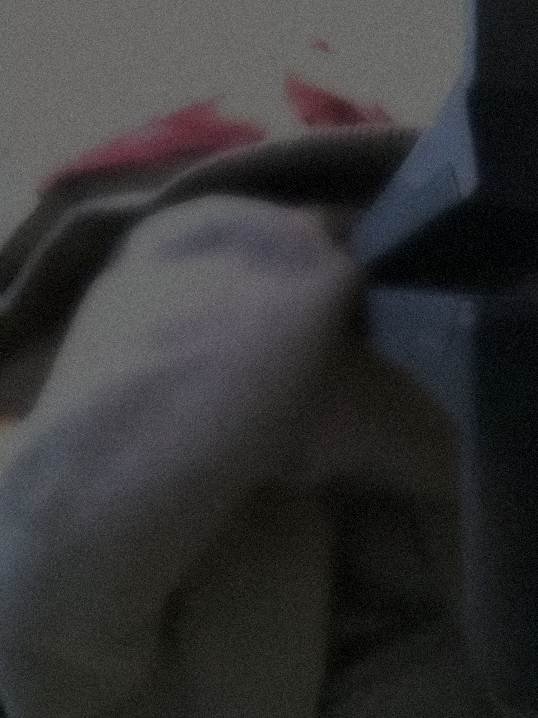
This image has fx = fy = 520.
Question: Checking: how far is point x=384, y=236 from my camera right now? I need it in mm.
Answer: 78 mm

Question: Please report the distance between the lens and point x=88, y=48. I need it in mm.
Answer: 359 mm

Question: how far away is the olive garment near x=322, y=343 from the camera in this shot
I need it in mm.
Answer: 91 mm

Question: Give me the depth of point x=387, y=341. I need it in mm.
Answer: 78 mm

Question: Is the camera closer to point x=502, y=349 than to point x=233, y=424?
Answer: yes

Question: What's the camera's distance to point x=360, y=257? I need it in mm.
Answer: 89 mm

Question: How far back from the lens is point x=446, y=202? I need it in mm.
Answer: 61 mm

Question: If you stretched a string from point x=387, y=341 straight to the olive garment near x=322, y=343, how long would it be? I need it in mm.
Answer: 16 mm

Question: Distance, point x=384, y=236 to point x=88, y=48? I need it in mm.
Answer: 379 mm

